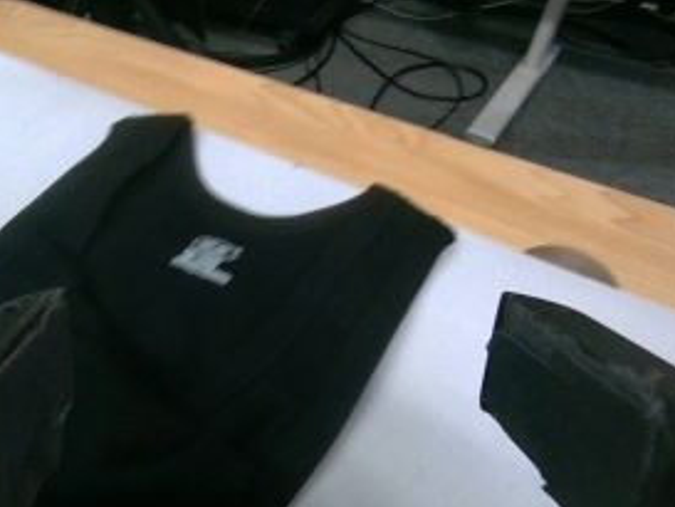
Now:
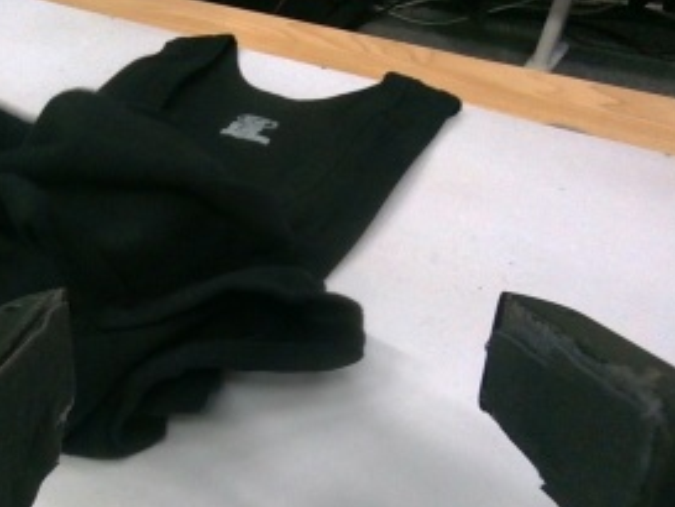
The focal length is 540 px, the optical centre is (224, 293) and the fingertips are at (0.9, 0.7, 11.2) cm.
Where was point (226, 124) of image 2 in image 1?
[178, 251]
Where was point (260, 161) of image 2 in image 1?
[218, 312]
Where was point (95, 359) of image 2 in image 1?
out of view
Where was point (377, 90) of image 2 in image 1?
[358, 208]
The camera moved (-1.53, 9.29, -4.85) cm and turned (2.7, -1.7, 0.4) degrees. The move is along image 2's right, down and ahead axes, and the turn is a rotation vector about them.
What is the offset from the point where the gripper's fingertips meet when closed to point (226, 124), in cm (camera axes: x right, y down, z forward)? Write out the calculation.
In image 1: (178, 251)
Lens distortion: small
Corrected for the turn = (178, 251) rotated by (-2.7, 1.7, -0.4) degrees = (194, 277)
Disparity in y = 277 - 124 = 153 px
Pixels from centre = 277 - 293 = -16 px
Depth = (focal length × move down - pixels from centre × move ahead) / disparity = (540 × 9.29 - (-16) × (-4.85)) / 153 = (5016.6 - 77.6) / 153 = 4939 / 153 = 32.3 cm
Right of the camera = (x - centre x) × depth / focal length = (226 - 224) × 32.3 / 540 = 0.1 cm
Down from the camera = (y - centre y) × depth / focal length = (124 - 293) × 32.3 / 540 = -10.1 cm
Offset = (right, down, depth) - fingertips = (0.1, -10.1, 32.3) - (0.9, 0.7, 11.2) = (-0.8, -10.8, 21.1) cm
Between the fingers? no
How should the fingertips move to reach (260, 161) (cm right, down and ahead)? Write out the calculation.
In image 1: (218, 312)
Lens distortion: small
Corrected for the turn = (218, 312) rotated by (-2.7, 1.7, -0.4) degrees = (234, 338)
Disparity in y = 338 - 161 = 177 px
Pixels from centre = 338 - 293 = 45 px
Depth = (focal length × move down - pixels from centre × move ahead) / disparity = (540 × 9.29 - 45 × (-4.85)) / 177 = (5016.6 - (-218.25)) / 177 = 5234.85 / 177 = 29.6 cm
Right of the camera = (x - centre x) × depth / focal length = (260 - 224) × 29.6 / 540 = 2.0 cm
Down from the camera = (y - centre y) × depth / focal length = (161 - 293) × 29.6 / 540 = -7.2 cm
Offset = (right, down, depth) - fingertips = (2.0, -7.2, 29.6) - (0.9, 0.7, 11.2) = (1.1, -7.9, 18.4) cm
Between the fingers? no
